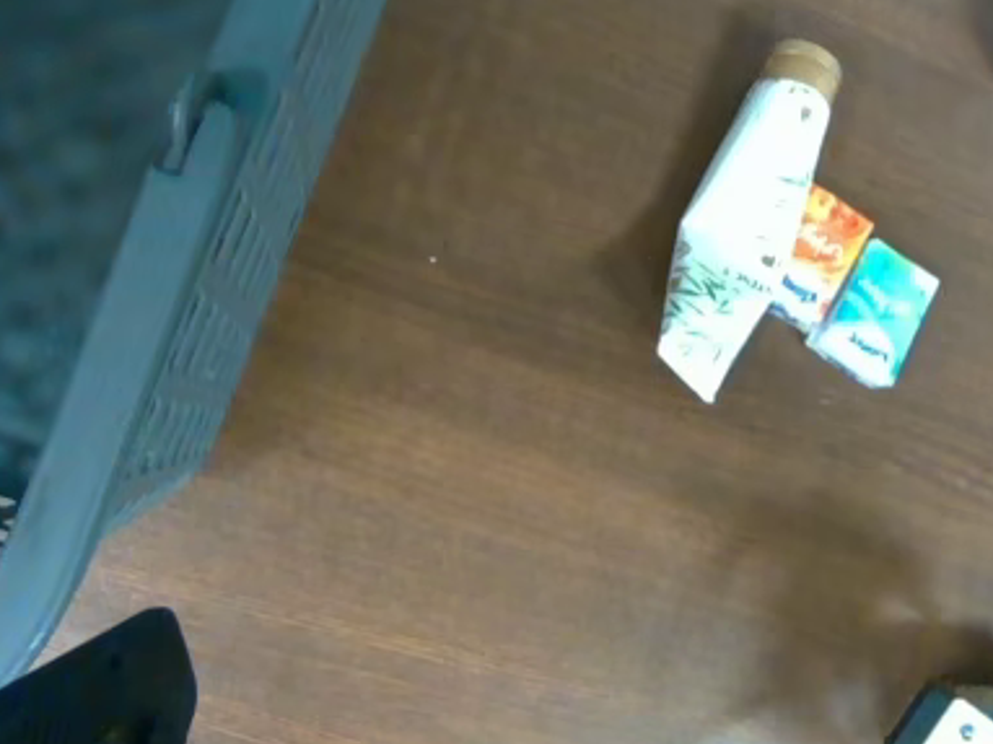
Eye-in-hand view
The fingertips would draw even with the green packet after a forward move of 37.3 cm.
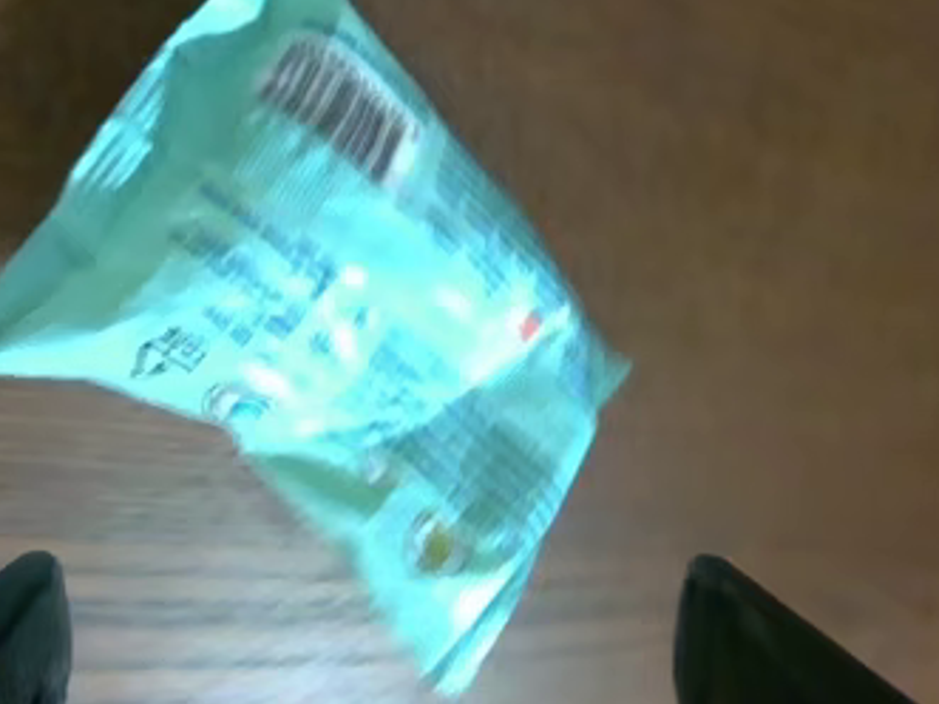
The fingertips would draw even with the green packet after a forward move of 5.8 cm.
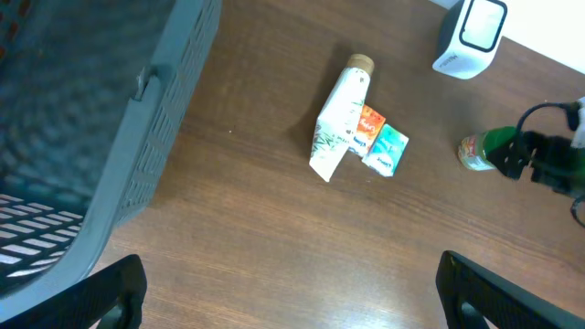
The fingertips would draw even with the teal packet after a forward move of 37.3 cm.
